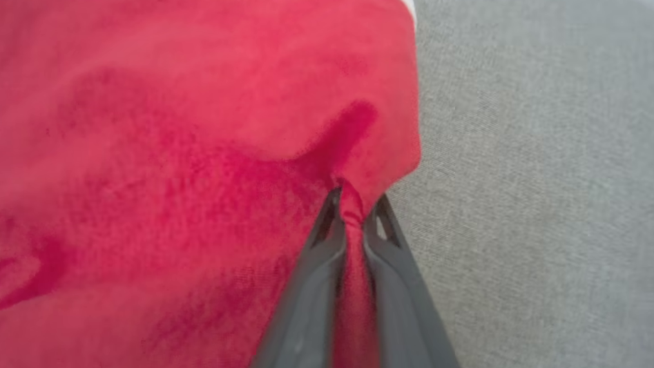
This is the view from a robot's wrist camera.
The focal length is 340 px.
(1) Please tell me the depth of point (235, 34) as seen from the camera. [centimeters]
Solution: 16.5
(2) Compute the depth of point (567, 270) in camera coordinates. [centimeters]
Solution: 14.7
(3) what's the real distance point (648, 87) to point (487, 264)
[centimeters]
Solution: 16.1
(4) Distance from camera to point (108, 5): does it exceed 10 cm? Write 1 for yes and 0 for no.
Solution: 1
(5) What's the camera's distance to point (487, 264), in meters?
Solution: 0.147
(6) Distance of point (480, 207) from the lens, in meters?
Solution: 0.154
